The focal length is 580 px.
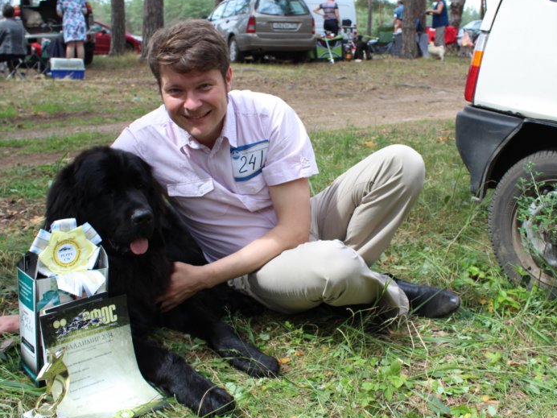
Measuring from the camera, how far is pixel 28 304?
6.81ft

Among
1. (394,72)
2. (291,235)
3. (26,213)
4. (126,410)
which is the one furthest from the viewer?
(394,72)

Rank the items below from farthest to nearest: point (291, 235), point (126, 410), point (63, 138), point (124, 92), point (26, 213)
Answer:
point (124, 92) → point (63, 138) → point (26, 213) → point (291, 235) → point (126, 410)

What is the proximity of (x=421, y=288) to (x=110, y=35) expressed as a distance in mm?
19210

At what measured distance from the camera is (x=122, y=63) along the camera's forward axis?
50.3 feet

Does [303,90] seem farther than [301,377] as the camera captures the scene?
Yes

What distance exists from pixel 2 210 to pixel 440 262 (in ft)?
9.94

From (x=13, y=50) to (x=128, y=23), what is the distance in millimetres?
34175

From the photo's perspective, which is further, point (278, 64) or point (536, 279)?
point (278, 64)

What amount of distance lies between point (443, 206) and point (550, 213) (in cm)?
129

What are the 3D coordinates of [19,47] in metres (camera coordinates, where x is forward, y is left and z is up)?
(12.24, 5.35, 3.35)

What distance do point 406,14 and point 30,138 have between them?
12.7 metres

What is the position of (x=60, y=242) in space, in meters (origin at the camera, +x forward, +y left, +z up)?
(2.06, 0.76, -0.12)

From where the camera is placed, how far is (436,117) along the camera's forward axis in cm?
850

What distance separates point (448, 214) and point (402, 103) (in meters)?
6.42

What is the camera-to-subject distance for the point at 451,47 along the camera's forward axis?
2117cm

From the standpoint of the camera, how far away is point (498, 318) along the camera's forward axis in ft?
8.92

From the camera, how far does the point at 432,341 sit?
2.57 meters

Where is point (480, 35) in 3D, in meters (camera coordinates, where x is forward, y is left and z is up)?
(3.03, -1.06, 0.90)

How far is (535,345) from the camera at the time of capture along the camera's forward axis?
2.49 m

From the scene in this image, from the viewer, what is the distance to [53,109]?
338 inches

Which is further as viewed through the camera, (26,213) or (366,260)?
(26,213)

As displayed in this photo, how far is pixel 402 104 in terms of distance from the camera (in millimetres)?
9901
